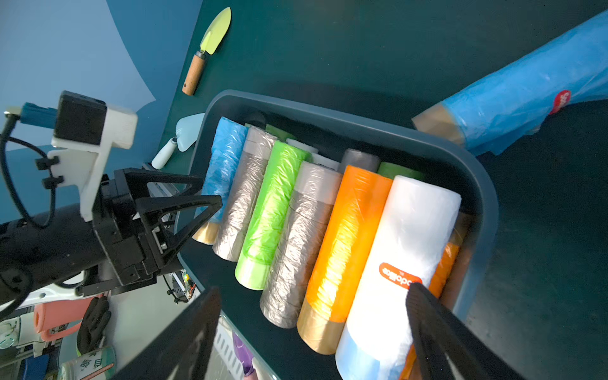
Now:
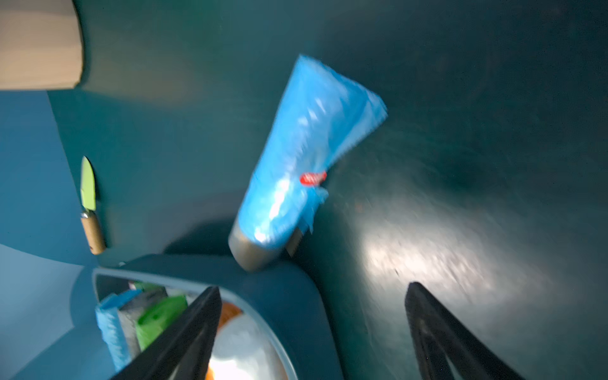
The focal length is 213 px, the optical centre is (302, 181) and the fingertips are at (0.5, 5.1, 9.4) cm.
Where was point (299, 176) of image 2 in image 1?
[560, 90]
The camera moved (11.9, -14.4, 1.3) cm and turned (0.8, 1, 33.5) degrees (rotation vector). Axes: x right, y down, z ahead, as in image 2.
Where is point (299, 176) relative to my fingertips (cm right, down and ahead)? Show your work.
Same point in image 1: (560, 90)
Lens distortion: small
Without the rotation = (560, 90) rotated by (-0.8, -1, -33.5) degrees = (460, -28)
Disparity in y = -28 - 176 = -204 px
Pixels from centre = -28 - 181 = -209 px
Depth = (focal length * move down - pixels from centre * move ahead) / disparity = (213 * (-14.4) - (-209) * 1.3) / (-204) = (-3067.2 - (-271.7)) / (-204) = -2795.5 / (-204) = 13.7 cm
Right of the camera = (x - centre x) * depth / focal length = (299 - 302) * 13.7 / 213 = -0.2 cm
Down from the camera = (y - centre y) * depth / focal length = (176 - 181) * 13.7 / 213 = -0.3 cm
From the fingertips = (right, down, depth) - fingertips = (-0.2, -0.3, 13.7) - (0.5, 5.1, 9.4) = (-0.7, -5.4, 4.3) cm
Between the fingers? no
